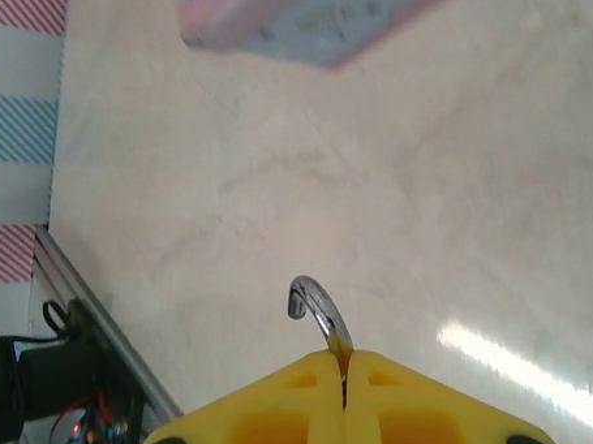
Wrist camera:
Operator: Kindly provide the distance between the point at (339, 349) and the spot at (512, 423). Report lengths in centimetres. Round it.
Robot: 3
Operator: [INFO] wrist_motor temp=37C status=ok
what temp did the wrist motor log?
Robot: 37 C
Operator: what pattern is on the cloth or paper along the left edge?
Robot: It has a check-like pattern with diagonally striped pink and blue patches and pale plain ones between.
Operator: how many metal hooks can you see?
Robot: just one
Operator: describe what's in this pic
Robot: A yellow gripper holds a shiny metal hook over a pale, faintly marbled surface, with a blurry pink and pale-blue item at the top and some dark hardware with wires at the lower left.
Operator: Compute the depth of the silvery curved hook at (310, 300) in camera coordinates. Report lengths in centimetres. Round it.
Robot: 11
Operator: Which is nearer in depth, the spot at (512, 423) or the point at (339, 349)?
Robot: spot at (512, 423)
